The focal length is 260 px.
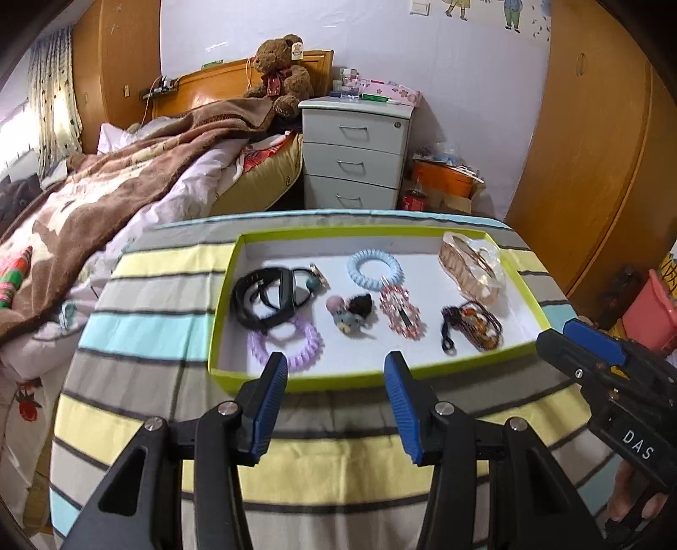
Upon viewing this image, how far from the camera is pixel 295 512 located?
115mm

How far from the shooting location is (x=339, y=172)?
0.938 metres

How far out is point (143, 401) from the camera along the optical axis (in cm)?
15.1

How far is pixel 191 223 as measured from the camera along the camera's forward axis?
1.039 feet

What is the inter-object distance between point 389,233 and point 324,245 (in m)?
0.069

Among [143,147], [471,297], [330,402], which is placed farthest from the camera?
[143,147]

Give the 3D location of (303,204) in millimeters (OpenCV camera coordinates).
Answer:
(-141, -387, 1120)

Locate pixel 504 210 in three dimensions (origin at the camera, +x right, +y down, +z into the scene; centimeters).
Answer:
(96.4, -46.1, 120.0)

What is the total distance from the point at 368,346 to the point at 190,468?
0.535ft

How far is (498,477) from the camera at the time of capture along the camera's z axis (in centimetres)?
5.3

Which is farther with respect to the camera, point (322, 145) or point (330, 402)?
point (322, 145)

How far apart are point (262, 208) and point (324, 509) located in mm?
871

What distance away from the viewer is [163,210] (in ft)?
1.484

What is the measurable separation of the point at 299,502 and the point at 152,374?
150 mm

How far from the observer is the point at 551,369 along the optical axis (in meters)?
0.181

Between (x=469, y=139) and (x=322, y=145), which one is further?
(x=469, y=139)

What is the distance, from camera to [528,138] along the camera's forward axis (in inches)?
34.63

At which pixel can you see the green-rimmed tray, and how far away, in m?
[305,383], 0.155 m

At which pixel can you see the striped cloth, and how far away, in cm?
(169, 338), 19.3 cm
